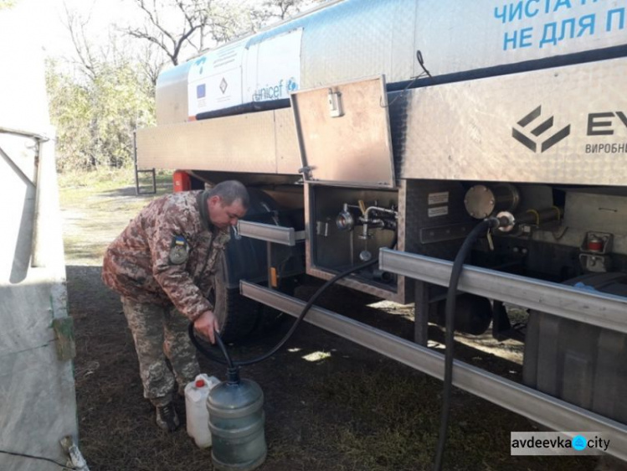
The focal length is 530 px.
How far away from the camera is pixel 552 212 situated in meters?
2.45

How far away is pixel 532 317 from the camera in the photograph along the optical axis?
2116 mm

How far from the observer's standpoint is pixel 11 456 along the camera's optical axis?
2114 mm

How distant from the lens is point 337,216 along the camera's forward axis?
3.08 meters

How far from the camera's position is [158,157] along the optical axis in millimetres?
4616

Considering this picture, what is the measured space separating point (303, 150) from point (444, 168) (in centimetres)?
95

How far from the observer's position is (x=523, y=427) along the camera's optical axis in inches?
118

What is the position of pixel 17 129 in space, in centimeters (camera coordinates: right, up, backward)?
(-112, 40, -199)

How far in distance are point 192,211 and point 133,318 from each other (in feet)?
2.63

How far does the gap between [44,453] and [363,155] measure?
1932 mm

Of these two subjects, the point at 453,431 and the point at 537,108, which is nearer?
the point at 537,108

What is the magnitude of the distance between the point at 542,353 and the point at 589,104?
953 mm

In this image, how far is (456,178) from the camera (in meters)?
2.17

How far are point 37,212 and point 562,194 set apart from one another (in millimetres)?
2340

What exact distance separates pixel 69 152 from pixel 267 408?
19.2m

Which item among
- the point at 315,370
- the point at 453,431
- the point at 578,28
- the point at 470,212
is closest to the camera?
the point at 578,28

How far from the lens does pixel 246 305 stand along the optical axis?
400cm

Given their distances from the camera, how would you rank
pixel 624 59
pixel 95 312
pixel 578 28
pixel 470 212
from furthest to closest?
pixel 95 312, pixel 470 212, pixel 578 28, pixel 624 59

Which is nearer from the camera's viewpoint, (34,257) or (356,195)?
(34,257)

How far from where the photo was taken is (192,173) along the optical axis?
4.36 m

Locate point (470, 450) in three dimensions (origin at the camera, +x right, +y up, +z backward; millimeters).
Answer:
(829, -1137, -2788)

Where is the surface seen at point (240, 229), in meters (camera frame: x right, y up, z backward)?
(-0.50, 0.04, -3.62)

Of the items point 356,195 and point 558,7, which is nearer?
point 558,7
